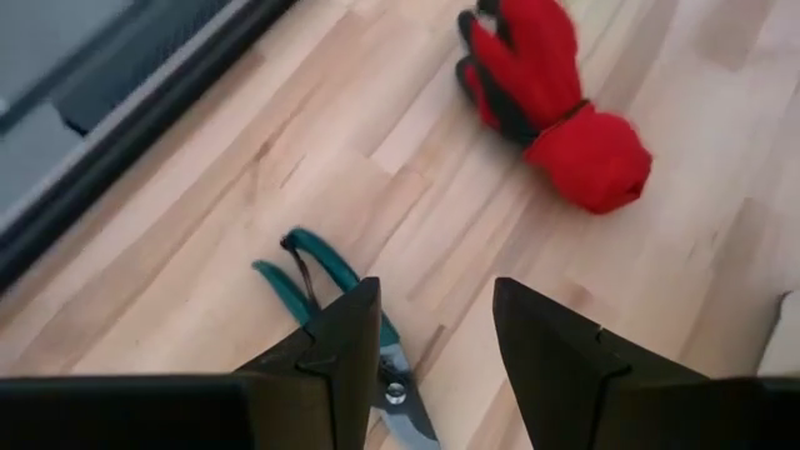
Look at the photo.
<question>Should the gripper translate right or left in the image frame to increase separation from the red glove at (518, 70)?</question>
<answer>left</answer>
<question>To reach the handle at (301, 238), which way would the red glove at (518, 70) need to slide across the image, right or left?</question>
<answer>left</answer>
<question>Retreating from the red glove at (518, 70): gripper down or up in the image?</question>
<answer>down</answer>
